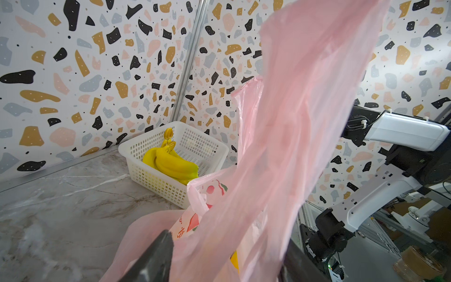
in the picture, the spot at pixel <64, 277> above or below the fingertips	Below
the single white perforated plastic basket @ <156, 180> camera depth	421 millimeters
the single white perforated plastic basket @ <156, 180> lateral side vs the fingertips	Left
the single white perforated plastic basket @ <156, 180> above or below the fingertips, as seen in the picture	Above
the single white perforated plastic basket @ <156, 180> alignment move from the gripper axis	Left by 176 millimeters; down by 178 millimeters
